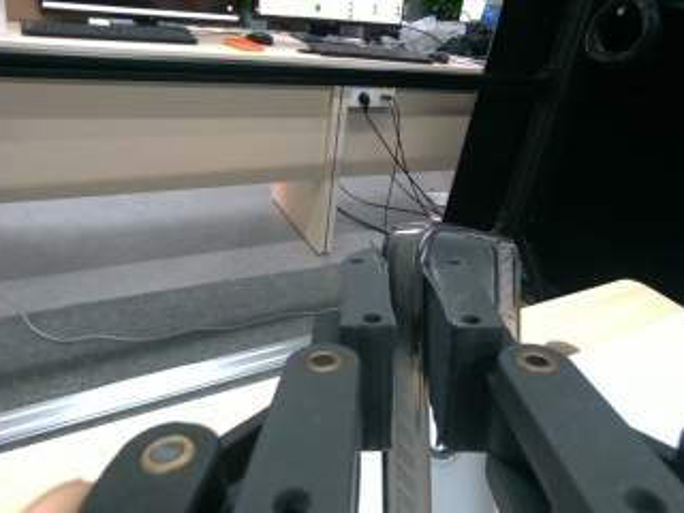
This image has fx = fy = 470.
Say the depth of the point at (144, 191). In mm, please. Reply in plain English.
The z-distance from the camera to the point at (144, 191) is 1497 millimeters.
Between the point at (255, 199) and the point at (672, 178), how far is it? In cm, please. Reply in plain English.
The distance separating the point at (672, 178) and the point at (255, 199) is roughly 170 centimeters.
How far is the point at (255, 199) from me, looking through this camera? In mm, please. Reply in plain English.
Along the camera's viewing axis, the point at (255, 199) is 2268 millimeters out.
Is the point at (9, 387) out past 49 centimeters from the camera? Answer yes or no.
yes
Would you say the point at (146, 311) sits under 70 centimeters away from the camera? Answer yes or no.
no
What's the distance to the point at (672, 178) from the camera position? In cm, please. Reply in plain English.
From the viewpoint of this photo, the point at (672, 178) is 108 centimeters away.
